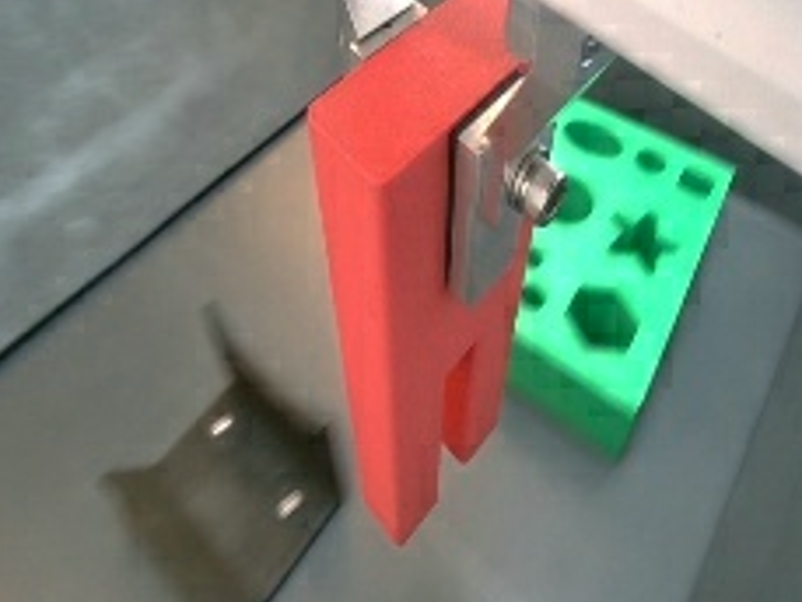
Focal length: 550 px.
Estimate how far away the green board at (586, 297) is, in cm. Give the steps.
True span ≈ 23.3 cm
Edges: (543, 407), (652, 130)
Apparent span = √((652 − 543)² + (407 − 130)²) = 298 px
Depth = focal length × true span / apparent span = 550 × 23.3 / 298 = 43.0 cm
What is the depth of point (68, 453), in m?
0.414
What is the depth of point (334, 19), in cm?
63.8
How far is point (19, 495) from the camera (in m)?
0.397
